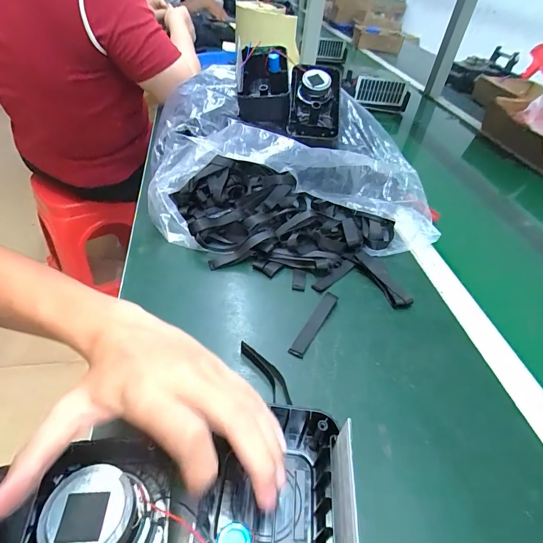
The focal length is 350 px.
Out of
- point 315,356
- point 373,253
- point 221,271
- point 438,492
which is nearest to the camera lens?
point 438,492

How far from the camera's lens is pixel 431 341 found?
0.39 m

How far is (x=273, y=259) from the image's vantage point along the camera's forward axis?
1.531ft

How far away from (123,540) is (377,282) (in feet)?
1.20

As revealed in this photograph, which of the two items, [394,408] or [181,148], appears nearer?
[394,408]

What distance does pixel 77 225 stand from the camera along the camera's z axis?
1051 mm

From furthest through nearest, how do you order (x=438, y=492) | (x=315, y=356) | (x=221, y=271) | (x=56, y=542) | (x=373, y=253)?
(x=373, y=253) > (x=221, y=271) > (x=315, y=356) > (x=438, y=492) > (x=56, y=542)

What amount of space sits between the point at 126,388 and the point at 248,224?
1.103 ft

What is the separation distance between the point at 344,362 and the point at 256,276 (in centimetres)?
15.5

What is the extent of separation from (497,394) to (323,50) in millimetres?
1945

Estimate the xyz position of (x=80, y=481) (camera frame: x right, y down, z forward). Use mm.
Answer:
(-124, 136, 225)

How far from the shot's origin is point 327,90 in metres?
0.69

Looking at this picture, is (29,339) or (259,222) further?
(29,339)

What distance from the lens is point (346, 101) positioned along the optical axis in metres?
0.71

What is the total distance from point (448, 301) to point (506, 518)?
0.25m

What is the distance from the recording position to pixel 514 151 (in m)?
0.85

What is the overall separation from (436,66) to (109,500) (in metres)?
1.52

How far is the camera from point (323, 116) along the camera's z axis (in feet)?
2.28

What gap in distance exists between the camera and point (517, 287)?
82.4cm

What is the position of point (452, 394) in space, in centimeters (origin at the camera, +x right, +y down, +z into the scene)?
(17.9, 12.2, 34.4)

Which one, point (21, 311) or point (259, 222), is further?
point (259, 222)

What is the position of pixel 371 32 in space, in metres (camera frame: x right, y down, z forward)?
(0.507, -1.213, 1.767)

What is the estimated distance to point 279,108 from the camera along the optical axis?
25.85 inches
